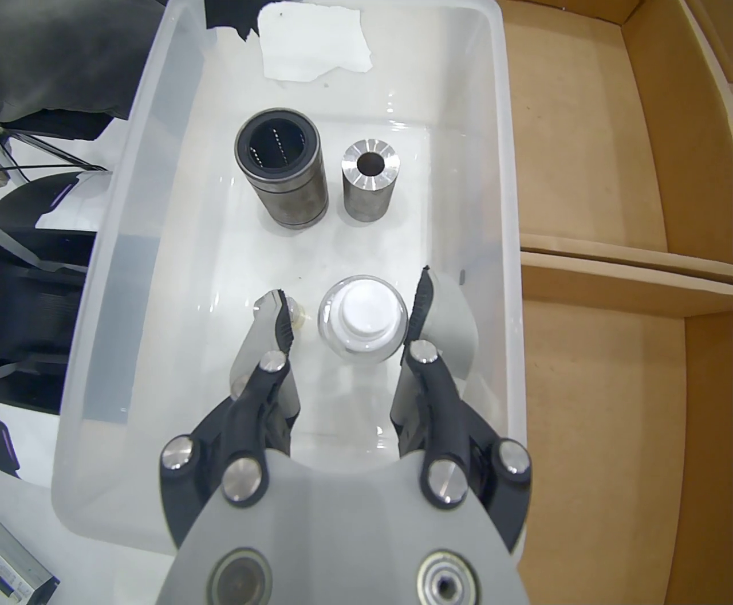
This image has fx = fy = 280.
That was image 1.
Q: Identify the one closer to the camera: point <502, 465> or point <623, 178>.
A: point <502, 465>
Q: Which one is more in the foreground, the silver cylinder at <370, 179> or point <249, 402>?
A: point <249, 402>
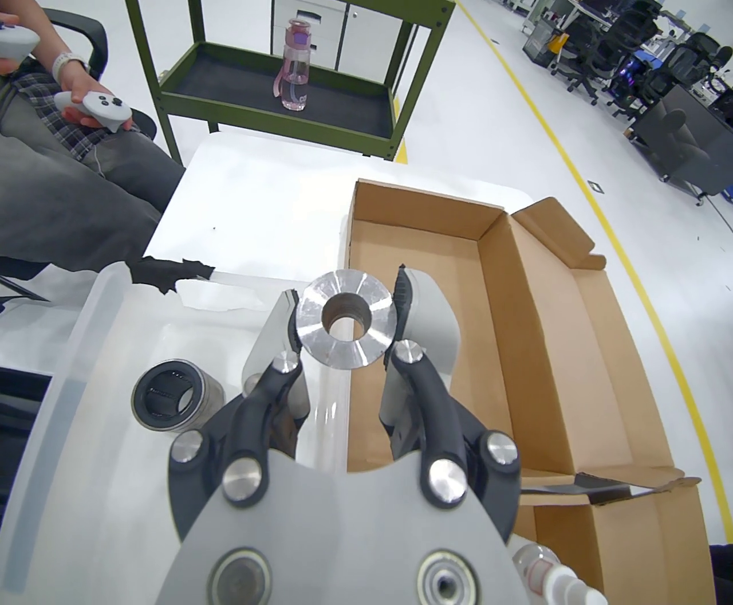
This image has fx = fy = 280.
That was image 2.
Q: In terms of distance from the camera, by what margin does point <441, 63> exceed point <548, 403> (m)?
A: roughly 2.051 meters
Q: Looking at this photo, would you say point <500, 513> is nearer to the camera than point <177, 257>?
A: yes
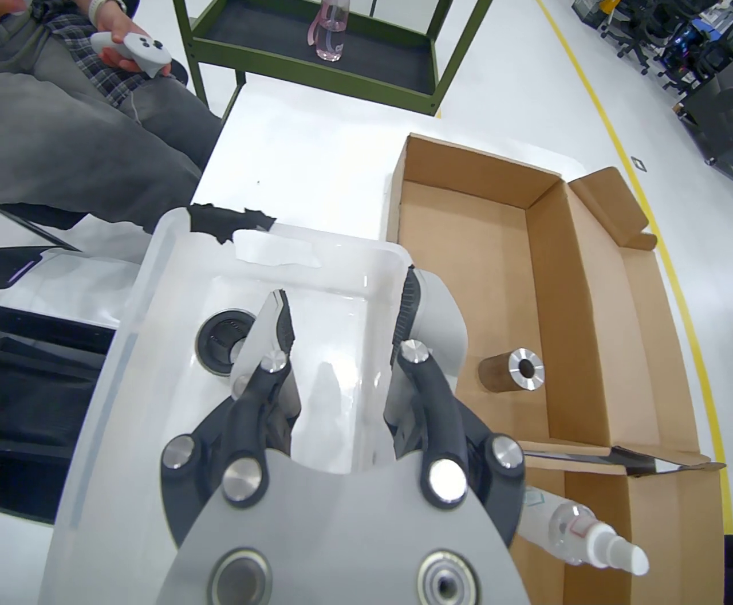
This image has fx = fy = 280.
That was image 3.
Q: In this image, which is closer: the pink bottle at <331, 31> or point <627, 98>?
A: the pink bottle at <331, 31>
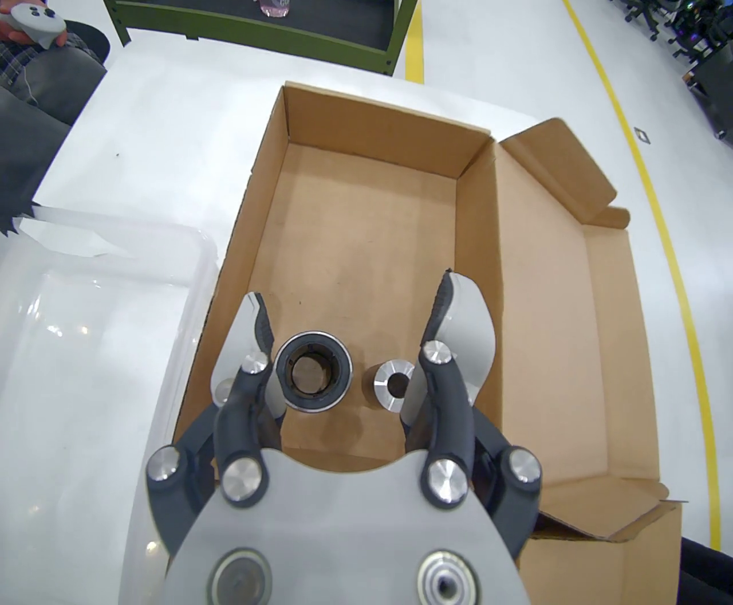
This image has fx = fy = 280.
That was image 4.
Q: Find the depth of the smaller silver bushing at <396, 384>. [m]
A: roughly 0.207 meters
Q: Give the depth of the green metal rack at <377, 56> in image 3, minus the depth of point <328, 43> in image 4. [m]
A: 0.218 meters
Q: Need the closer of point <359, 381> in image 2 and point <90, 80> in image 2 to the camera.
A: point <359, 381> in image 2
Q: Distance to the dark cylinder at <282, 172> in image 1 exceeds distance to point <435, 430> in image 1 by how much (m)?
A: roughly 0.090 meters
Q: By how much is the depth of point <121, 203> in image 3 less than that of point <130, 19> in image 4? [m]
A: 0.133 meters
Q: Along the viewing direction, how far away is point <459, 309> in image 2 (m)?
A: roughly 0.359 meters
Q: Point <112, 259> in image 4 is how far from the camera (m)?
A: roughly 0.210 meters
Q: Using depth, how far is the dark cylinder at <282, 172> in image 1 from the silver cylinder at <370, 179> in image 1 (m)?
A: roughly 0.055 meters
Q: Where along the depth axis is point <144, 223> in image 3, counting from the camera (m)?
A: roughly 0.452 meters
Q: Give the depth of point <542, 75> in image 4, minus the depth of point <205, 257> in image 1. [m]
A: 1.270 meters
